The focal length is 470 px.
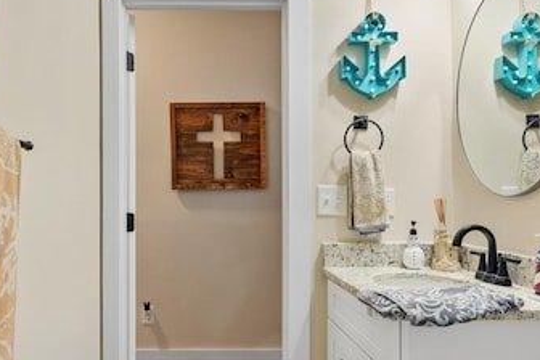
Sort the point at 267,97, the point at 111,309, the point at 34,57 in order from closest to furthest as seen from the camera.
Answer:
the point at 34,57 < the point at 111,309 < the point at 267,97

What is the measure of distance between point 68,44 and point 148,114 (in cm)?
158

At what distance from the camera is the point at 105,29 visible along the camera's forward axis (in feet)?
6.14

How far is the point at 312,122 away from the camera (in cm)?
197

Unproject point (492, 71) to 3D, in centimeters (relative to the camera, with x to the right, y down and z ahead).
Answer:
(77, -38, 177)

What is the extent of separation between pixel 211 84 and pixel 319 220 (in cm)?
149

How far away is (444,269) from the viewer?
1.87 meters

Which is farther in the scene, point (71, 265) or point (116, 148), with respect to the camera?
point (116, 148)

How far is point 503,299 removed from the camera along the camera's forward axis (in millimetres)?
1300

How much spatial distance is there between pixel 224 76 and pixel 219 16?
38 centimetres

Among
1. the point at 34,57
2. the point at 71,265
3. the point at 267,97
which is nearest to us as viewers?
the point at 34,57

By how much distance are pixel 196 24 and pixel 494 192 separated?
2.11m

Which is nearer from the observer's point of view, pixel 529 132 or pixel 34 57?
pixel 34 57

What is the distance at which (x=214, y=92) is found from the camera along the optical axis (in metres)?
3.09

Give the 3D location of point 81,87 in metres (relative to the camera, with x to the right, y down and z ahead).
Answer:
(-0.67, -0.33, 1.61)

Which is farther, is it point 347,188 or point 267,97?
point 267,97

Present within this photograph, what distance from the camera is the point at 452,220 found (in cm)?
204

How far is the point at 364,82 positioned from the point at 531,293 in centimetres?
96

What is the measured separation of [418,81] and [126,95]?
123 cm

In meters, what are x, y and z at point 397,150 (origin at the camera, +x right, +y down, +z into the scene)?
(0.51, -0.12, 2.03)

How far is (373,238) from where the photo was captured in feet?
6.50

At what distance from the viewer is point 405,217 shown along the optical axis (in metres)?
2.02

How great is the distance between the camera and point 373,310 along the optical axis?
54.9 inches
